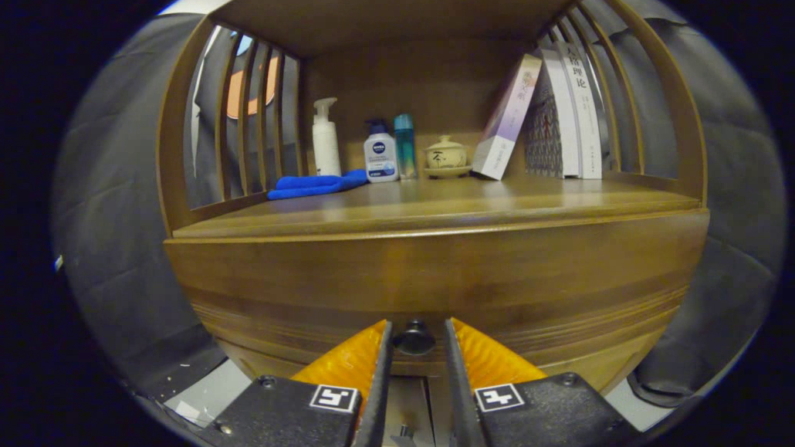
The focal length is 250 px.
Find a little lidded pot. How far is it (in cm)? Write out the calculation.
Position in the image: (446, 154)
Opposite edges: (425, 158), (468, 156)
Size in the image = √((468 - 425)² + (158 - 156)²) = 43 px
Real size ≈ 7.2 cm
Distance from the camera = focal length · real size / size in the image = 250 · 7.2 / 43 = 41.9 cm
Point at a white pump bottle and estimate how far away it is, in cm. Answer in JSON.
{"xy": [326, 139], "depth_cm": 39.6}
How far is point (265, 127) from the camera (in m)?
0.335
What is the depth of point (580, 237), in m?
0.117
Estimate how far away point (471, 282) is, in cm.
13.0
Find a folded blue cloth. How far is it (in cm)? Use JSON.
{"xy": [316, 185], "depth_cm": 34.9}
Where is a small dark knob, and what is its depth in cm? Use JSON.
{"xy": [414, 338], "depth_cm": 12.8}
